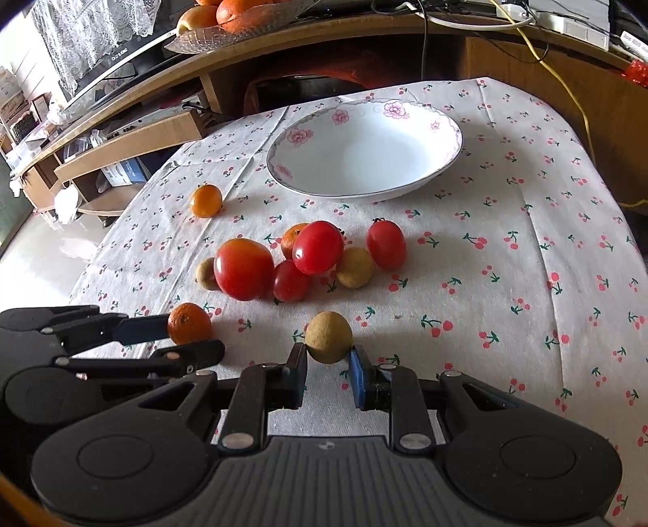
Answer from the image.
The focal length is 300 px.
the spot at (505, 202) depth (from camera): 21.3 cm
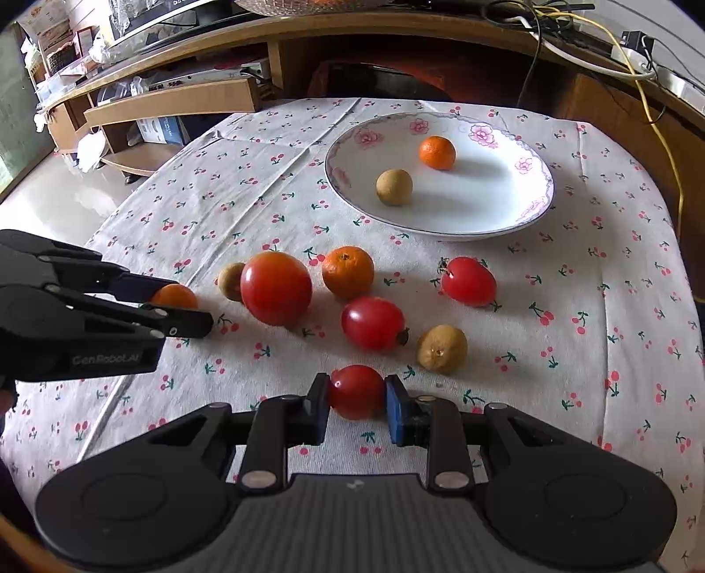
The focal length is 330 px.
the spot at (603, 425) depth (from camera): 14.0 cm
